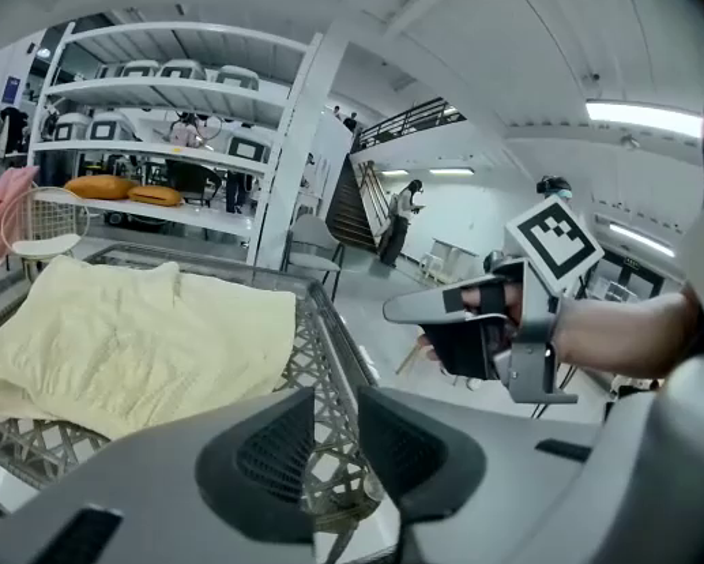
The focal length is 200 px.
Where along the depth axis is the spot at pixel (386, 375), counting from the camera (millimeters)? 1359
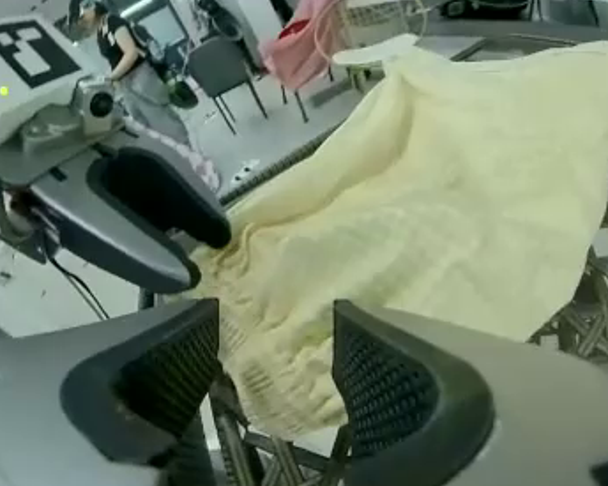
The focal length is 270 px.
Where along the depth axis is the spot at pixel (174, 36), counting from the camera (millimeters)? 3374
